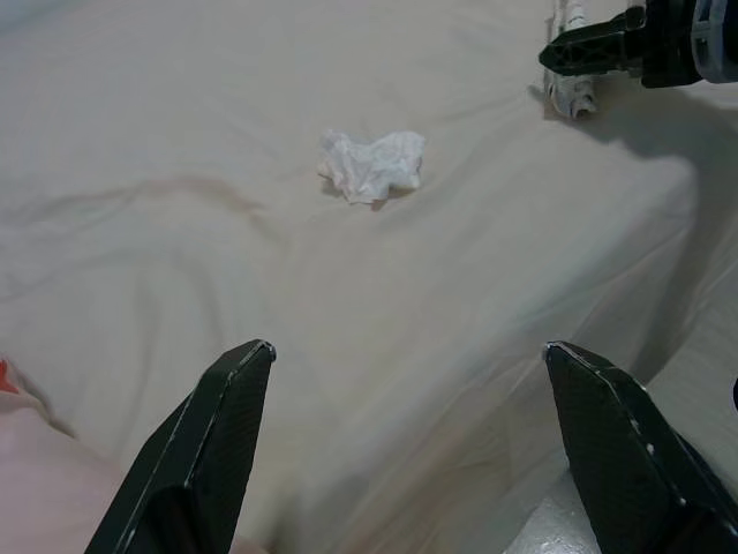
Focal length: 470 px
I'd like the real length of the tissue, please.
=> Probably 7.2 cm.
